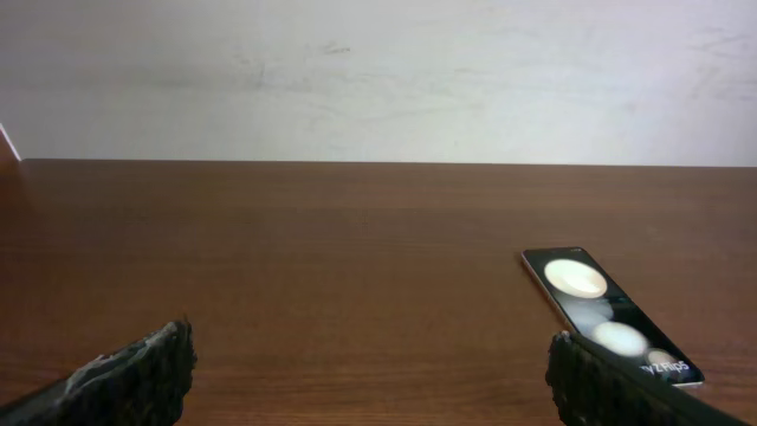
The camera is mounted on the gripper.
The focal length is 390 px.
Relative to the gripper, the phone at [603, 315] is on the right.
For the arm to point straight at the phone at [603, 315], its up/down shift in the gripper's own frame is 0.156 metres down.
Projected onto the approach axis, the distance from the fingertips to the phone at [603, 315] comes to 0.192 metres.
